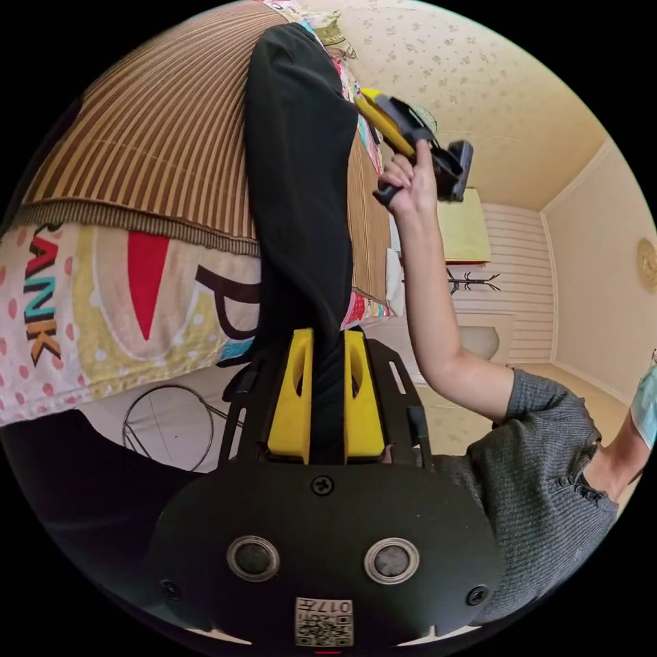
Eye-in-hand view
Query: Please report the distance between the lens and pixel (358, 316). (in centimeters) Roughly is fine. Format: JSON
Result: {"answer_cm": 61}
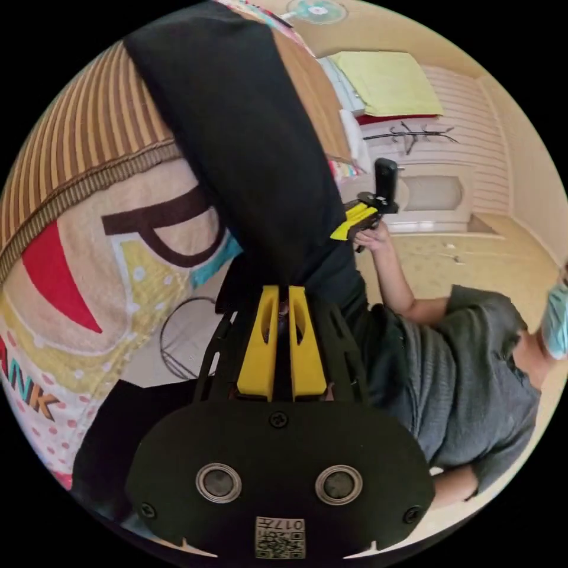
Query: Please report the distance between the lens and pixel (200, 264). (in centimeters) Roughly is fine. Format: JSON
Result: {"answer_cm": 14}
